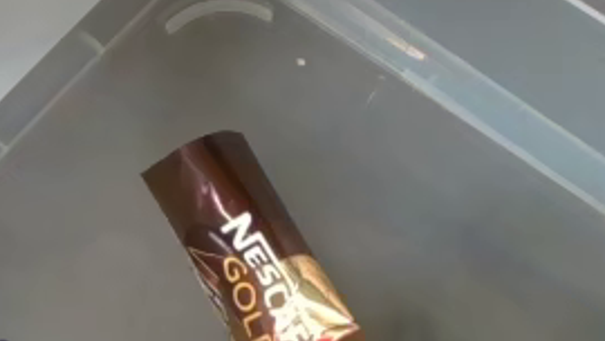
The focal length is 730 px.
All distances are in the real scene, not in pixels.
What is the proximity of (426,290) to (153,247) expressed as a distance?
93 mm

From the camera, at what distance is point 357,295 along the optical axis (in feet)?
0.805

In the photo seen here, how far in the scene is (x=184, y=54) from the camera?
0.274 metres

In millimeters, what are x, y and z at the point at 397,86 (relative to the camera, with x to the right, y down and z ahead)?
(36, -31, 267)

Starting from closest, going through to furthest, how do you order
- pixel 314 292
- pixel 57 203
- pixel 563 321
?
pixel 314 292 < pixel 563 321 < pixel 57 203

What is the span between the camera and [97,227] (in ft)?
0.840

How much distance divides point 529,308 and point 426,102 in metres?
0.081

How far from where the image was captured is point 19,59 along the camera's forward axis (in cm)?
24.2

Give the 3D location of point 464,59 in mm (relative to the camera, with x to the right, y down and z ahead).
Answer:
(58, -39, 252)

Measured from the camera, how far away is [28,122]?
0.265 meters

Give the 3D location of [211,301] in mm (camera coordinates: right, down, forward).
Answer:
(-29, 42, 246)

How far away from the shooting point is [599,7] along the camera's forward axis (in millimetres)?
174

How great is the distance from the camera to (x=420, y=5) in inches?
9.49

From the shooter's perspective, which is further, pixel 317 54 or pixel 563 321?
pixel 317 54

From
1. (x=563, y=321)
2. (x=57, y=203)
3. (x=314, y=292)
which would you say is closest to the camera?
(x=314, y=292)

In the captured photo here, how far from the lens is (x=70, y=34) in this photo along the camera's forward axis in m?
0.256

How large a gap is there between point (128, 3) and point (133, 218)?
7.9cm

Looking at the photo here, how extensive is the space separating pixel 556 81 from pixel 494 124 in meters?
0.041

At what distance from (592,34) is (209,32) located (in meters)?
0.146

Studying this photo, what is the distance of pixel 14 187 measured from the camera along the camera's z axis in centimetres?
26.2

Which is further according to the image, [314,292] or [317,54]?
[317,54]

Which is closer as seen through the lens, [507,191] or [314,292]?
[314,292]

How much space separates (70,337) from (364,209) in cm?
10.3
